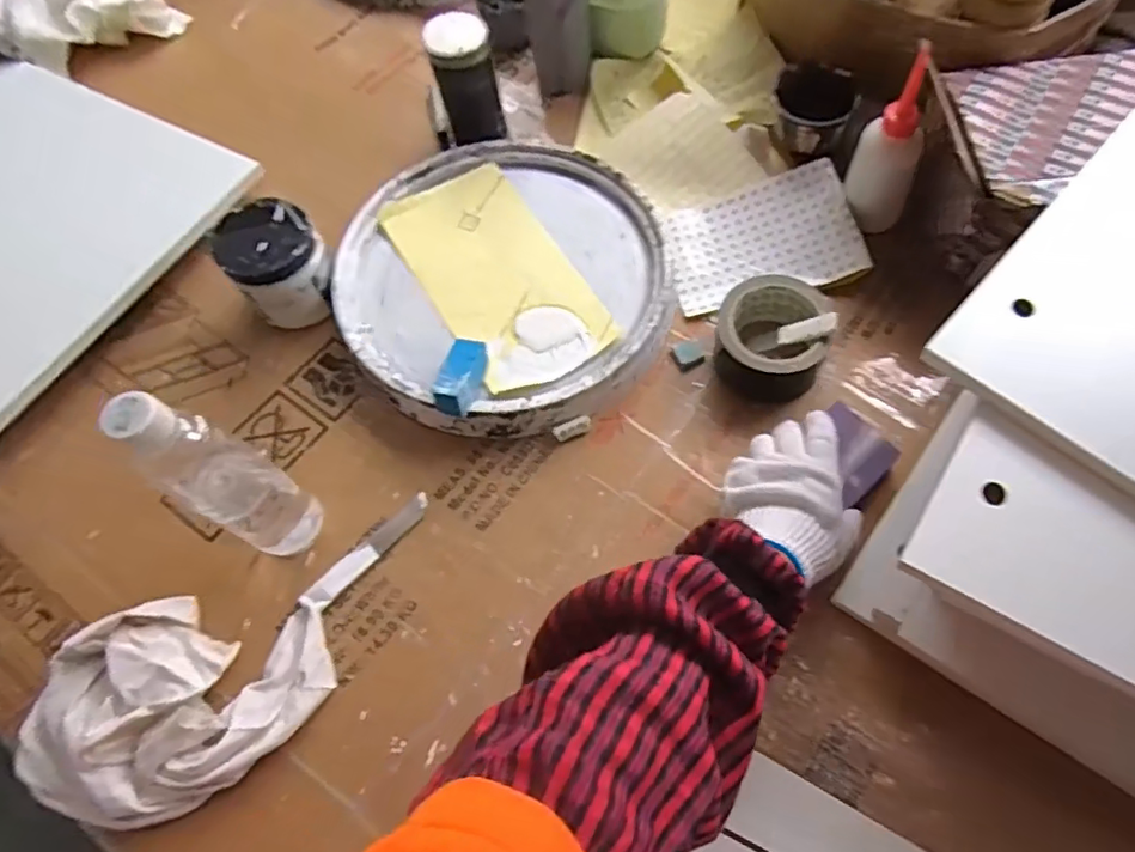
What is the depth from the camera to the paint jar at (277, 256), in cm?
61.7
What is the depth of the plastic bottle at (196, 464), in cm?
48.4
